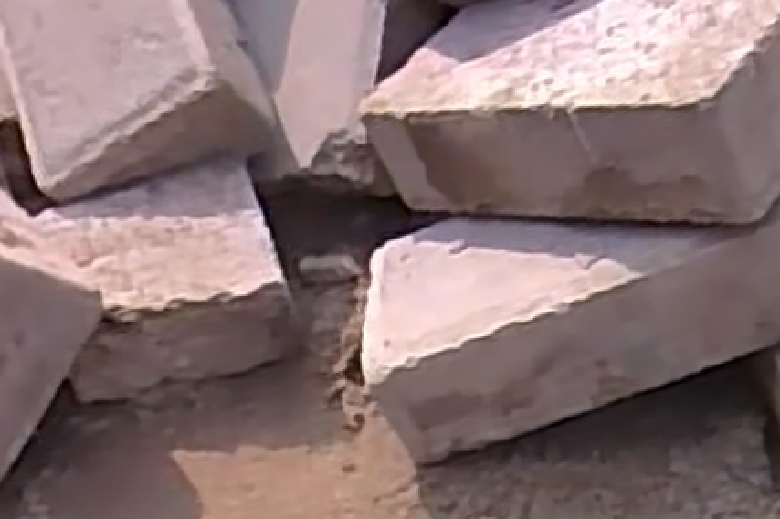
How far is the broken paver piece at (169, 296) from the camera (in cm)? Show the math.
Edges: (68, 379), (299, 320)
Actual size ≈ 11.6 cm
Apparent size = √((299 - 68)² + (379 - 320)²) = 238 px
Focal length ≈ 1390 px
Distance from the camera = focal length × actual size / apparent size = 1390 × 11.6 / 238 = 67.7 cm
